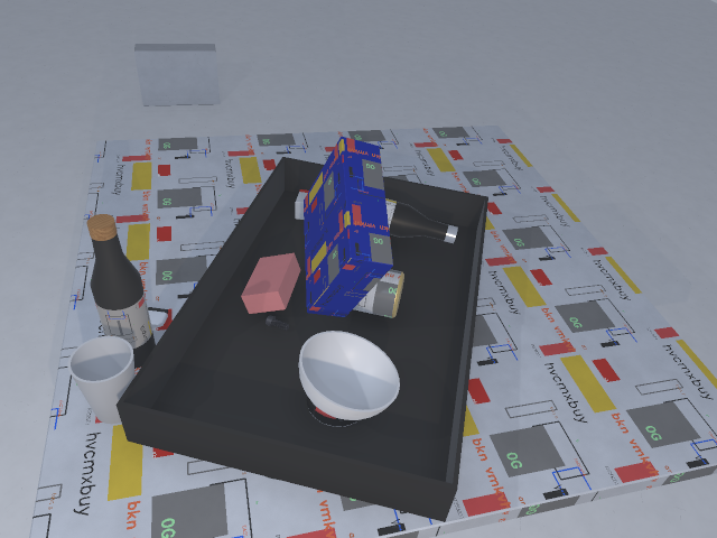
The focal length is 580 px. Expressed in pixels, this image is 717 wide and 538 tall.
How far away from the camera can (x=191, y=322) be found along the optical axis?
0.84 metres

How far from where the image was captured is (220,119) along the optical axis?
9.089ft

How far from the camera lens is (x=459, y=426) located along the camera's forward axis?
695 millimetres

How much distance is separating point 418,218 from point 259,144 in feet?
1.56

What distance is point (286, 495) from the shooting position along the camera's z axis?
0.69 metres

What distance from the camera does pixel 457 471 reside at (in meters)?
0.65

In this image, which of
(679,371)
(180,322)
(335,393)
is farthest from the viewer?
(679,371)

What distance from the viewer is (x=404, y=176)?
1.25 metres

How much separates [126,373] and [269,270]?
0.29 metres

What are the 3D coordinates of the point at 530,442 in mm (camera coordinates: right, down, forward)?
(229, 230, 774)

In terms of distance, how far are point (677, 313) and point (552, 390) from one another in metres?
1.41

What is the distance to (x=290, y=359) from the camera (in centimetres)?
84.5

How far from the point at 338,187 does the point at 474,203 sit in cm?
39.1

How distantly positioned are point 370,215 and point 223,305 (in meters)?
0.30

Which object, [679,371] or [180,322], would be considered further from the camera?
[679,371]

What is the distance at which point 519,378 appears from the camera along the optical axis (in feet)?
2.81

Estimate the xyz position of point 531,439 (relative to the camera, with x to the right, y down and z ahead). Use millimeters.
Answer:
(231, 228, 777)

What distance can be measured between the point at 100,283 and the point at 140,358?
0.457ft

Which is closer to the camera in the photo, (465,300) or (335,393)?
(335,393)

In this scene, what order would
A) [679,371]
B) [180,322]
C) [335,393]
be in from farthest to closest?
[679,371], [180,322], [335,393]

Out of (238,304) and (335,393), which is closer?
(335,393)

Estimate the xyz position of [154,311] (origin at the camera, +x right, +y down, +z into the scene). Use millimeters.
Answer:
(-308, 63, 885)

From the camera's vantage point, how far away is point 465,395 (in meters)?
0.73
